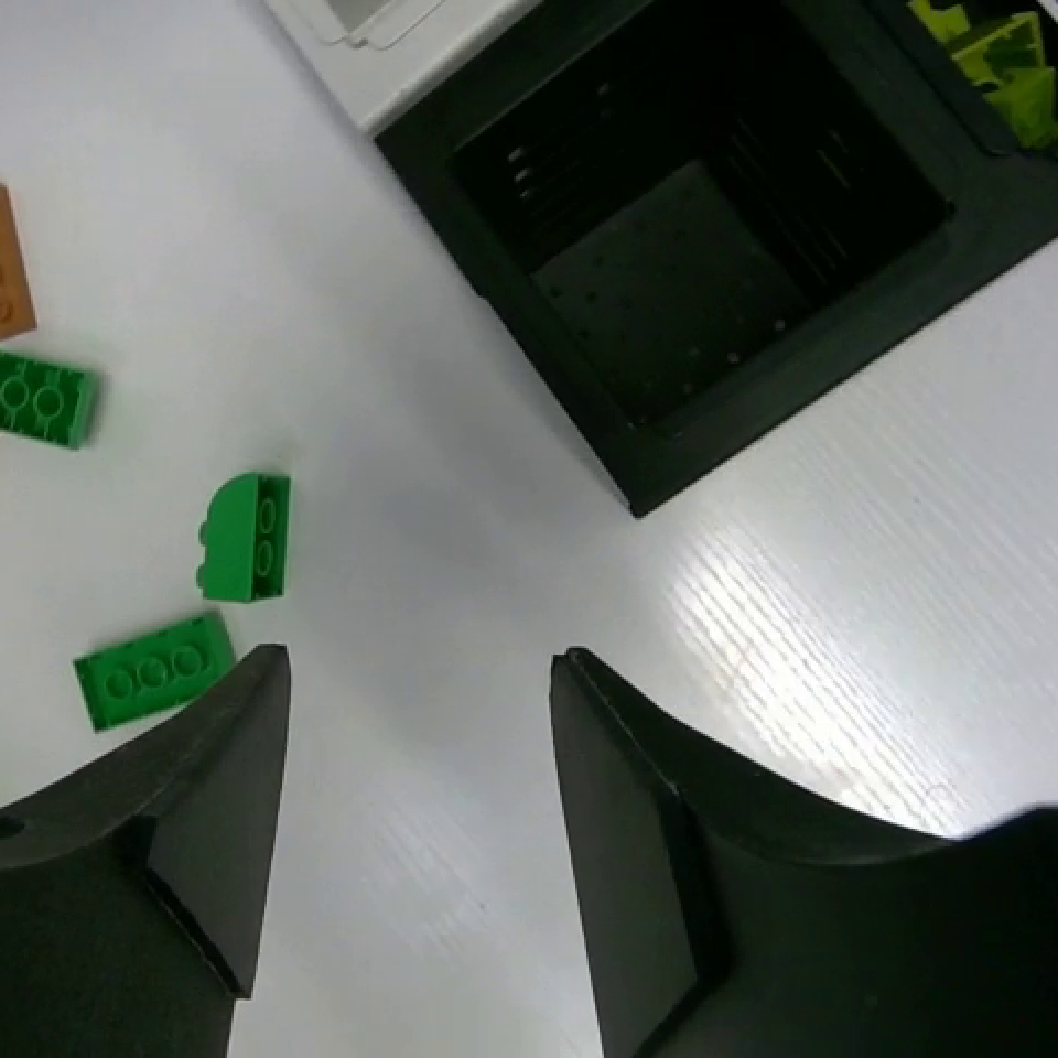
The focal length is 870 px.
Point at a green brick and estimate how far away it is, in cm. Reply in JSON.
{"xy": [34, 397], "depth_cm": 34.1}
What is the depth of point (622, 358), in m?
0.289
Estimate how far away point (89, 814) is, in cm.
7.8
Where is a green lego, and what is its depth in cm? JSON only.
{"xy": [162, 671], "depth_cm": 34.2}
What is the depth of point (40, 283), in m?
0.364
